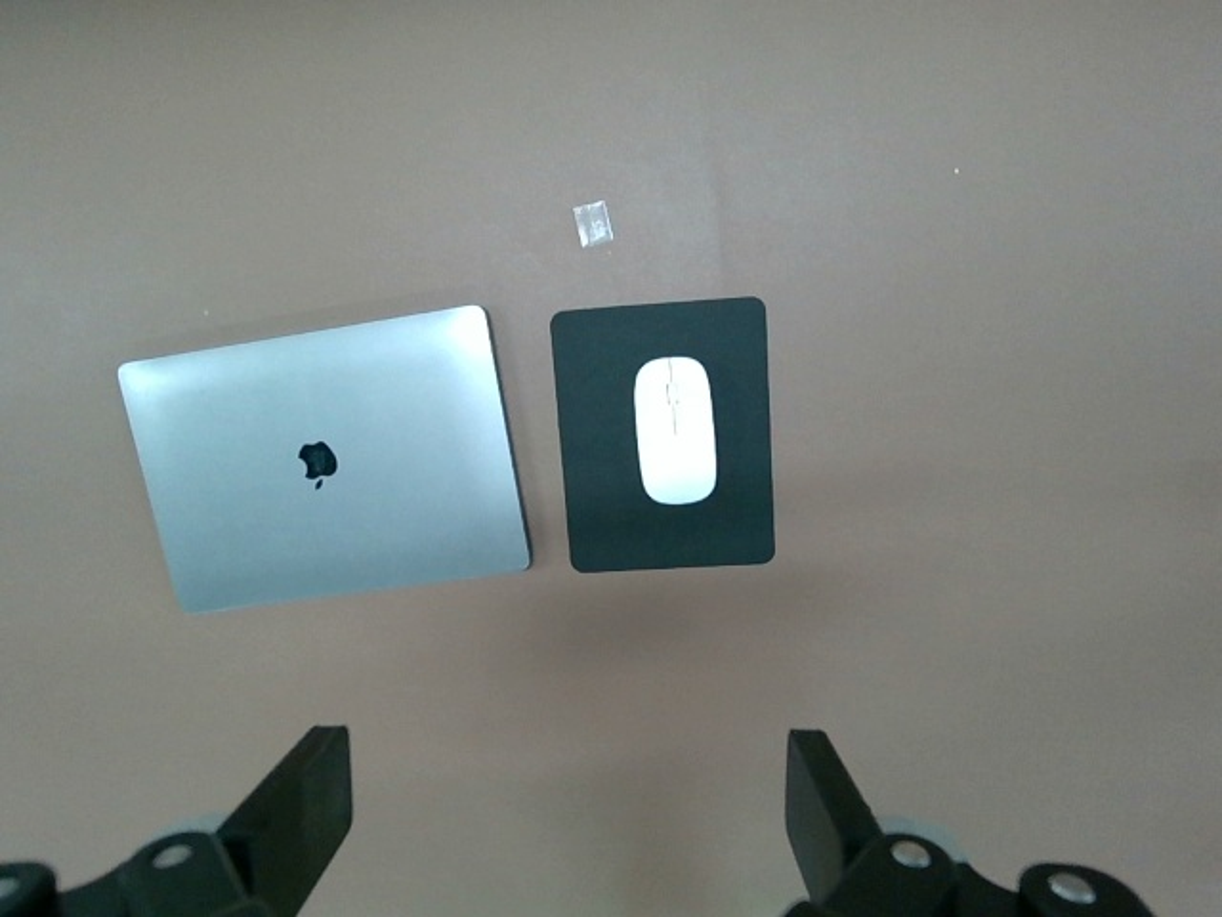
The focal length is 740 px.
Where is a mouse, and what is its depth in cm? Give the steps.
Location: (673, 400)
Edges: (670, 356), (680, 502)
Size in pixels = √((680 − 670)² + (502 − 356)²) = 146 px
Real size ≈ 11.4 cm
Distance from the camera = focal length × real size / size in pixels = 740 × 11.4 / 146 = 57.8 cm
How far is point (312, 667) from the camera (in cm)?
62.6
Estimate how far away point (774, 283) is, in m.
0.546
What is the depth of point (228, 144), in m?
0.552
